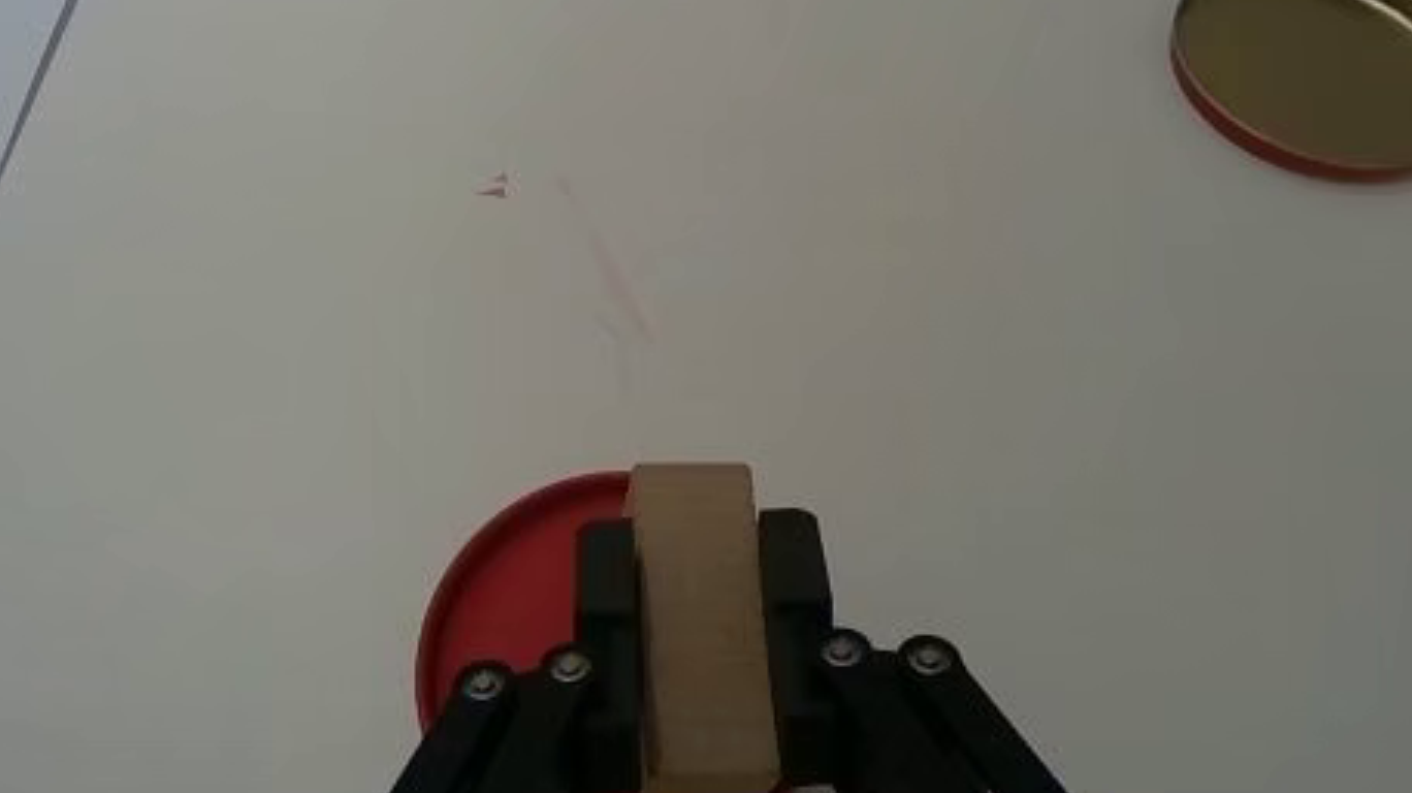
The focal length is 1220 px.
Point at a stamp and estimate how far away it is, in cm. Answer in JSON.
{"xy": [698, 658], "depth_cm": 15.9}
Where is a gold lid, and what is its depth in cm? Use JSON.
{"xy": [1320, 60], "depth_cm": 28.3}
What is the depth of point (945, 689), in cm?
14.6
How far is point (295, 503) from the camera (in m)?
0.238
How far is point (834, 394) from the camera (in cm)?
25.1
